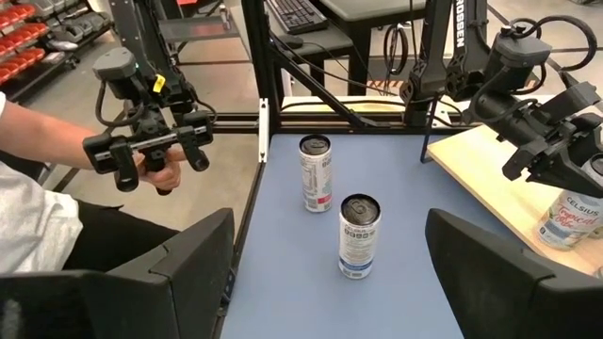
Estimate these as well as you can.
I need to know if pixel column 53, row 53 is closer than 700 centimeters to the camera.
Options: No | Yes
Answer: Yes
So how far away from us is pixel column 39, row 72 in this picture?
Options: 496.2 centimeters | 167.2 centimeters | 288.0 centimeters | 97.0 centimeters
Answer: 288.0 centimeters
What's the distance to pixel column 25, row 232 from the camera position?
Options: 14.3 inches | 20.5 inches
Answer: 20.5 inches
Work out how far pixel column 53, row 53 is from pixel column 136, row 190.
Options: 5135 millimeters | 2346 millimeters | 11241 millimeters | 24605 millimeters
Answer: 2346 millimeters
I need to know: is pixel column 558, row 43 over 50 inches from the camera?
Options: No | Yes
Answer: Yes
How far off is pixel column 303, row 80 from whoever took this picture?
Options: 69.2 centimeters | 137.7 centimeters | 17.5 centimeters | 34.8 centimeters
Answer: 69.2 centimeters
